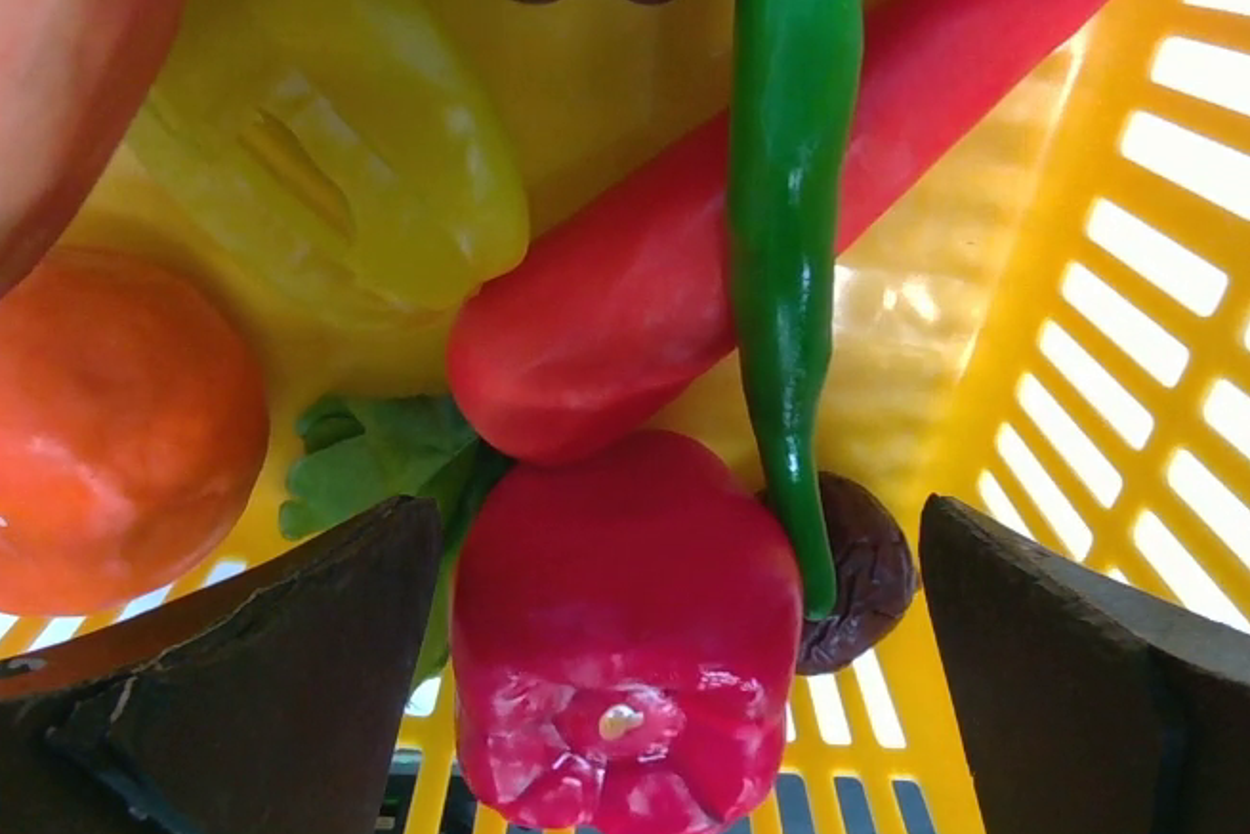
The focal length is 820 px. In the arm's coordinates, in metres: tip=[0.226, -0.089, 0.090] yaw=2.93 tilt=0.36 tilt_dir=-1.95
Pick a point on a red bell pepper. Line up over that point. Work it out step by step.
Red bell pepper: pixel (619, 653)
Spot straight below the gripper: (660, 365)
Error right in the image ≈ -0.011 m
Error up in the image ≈ -0.017 m
Image right, in the arm's axes = (cos(yaw), sin(yaw)) = (cos(2.93), sin(2.93)) = (-0.978, 0.210)
Image up, in the arm's axes = (-sin(yaw), cos(yaw)) = (-0.210, -0.978)
Move = error right × image right + error up × image up = -0.011 × (-0.978, 0.210) + (-0.017) × (-0.210, -0.978) = (0.014, 0.014) m
New position = tip + move = (0.226, -0.089) + (0.014, 0.014) = (0.240, -0.075) m
Distance to move = √(0.014² + 0.014²) = 0.01980 m
Lined up before the move (within 0.02 m)? 0.01980 < 0.02, so yes
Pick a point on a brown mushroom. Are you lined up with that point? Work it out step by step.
Brown mushroom: pixel (861, 569)
Spot straight below the gripper: (660, 365)
Error right in the image ≈ 0.045 m
Error up in the image ≈ -0.035 m
Image right, in the arm's axes = (cos(yaw), sin(yaw)) = (cos(2.93), sin(2.93)) = (-0.978, 0.210)
Image up, in the arm's axes = (-sin(yaw), cos(yaw)) = (-0.210, -0.978)
Move = error right × image right + error up × image up = 0.045 × (-0.978, 0.210) + (-0.035) × (-0.210, -0.978) = (-0.037, 0.044) m
New position = tip + move = (0.226, -0.089) + (-0.037, 0.044) = (0.189, -0.045) m
Distance to move = √((-0.037)² + 0.044²) = 0.057 m
Lined up (within 0.02 m)? 0.057 ≥ 0.02, so no
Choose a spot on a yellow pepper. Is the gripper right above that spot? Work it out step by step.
Yellow pepper: pixel (344, 138)
Spot straight below the gripper: (660, 365)
Error right in the image ≈ -0.053 m
Error up in the image ≈ 0.064 m
Image right, in the arm's axes = (cos(yaw), sin(yaw)) = (cos(2.93), sin(2.93)) = (-0.978, 0.210)
Image up, in the arm's axes = (-sin(yaw), cos(yaw)) = (-0.210, -0.978)
Move = error right × image right + error up × image up = -0.053 × (-0.978, 0.210) + 0.064 × (-0.210, -0.978) = (0.038, -0.074) m
New position = tip + move = (0.226, -0.089) + (0.038, -0.074) = (0.264, -0.163) m
Distance to move = √(0.038² + (-0.074)²) = 0.083 m
Lined up (within 0.02 m)? 0.083 ≥ 0.02, so no
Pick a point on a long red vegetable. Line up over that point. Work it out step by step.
Long red vegetable: pixel (666, 289)
Spot straight below the gripper: (660, 365)
Error right in the image ≈ 0.000 m
Error up in the image ≈ 0.035 m
Image right, in the arm's axes = (cos(yaw), sin(yaw)) = (cos(2.93), sin(2.93)) = (-0.978, 0.210)
Image up, in the arm's axes = (-sin(yaw), cos(yaw)) = (-0.210, -0.978)
Move = error right × image right + error up × image up = 0.000 × (-0.978, 0.210) + 0.035 × (-0.210, -0.978) = (-0.007, -0.034) m
New position = tip + move = (0.226, -0.089) + (-0.007, -0.034) = (0.219, -0.123) m
Distance to move = √((-0.007)² + (-0.034)²) = 0.035 m
Lined up before the move (within 0.02 m)? 0.035 ≥ 0.02, so no
